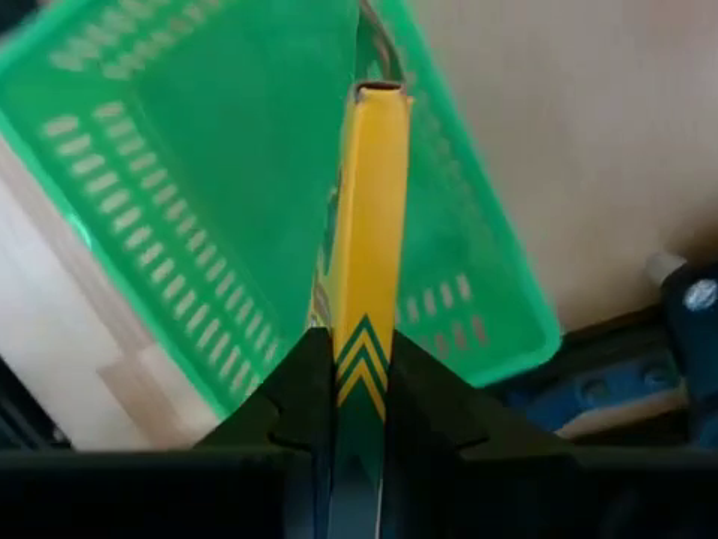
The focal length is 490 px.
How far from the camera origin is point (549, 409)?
19.3 cm

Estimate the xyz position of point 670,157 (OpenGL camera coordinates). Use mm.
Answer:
(108, 39, -180)

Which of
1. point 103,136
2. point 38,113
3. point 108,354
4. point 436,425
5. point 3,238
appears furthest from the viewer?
point 108,354

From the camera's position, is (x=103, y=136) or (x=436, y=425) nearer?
(x=436, y=425)

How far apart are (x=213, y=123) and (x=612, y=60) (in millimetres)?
139

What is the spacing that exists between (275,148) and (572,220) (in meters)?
0.114

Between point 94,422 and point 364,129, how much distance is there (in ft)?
0.800

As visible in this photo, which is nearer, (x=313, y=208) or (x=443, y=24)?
(x=443, y=24)

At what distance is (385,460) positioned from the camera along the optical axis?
0.088 m

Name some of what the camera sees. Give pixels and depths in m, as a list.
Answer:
- green basket [192,178]: 0.186 m

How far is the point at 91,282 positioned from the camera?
212 mm

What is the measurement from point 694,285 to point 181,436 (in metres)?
0.232

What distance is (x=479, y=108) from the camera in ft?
0.576

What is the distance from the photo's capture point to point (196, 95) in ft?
0.572

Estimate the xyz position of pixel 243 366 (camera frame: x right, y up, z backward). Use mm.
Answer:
(-44, -36, -180)

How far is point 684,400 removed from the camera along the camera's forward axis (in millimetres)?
200

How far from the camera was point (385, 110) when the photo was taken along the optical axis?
0.259ft

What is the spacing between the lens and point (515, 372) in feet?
0.496
